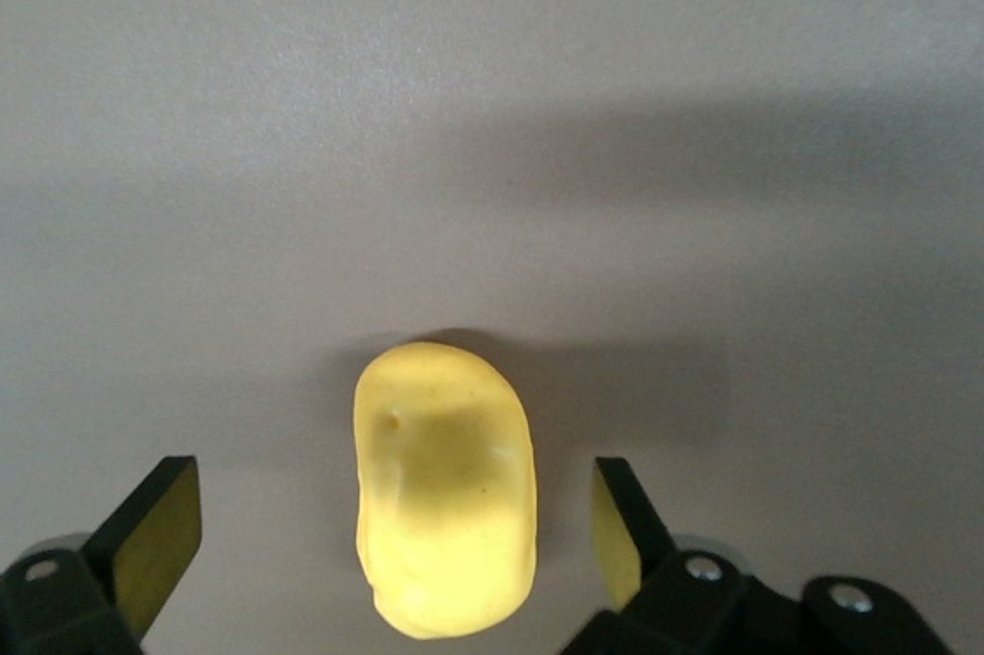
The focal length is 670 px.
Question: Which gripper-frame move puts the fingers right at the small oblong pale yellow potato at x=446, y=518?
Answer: Right by 1.2 centimeters / down by 1.4 centimeters / forward by 2.0 centimeters.

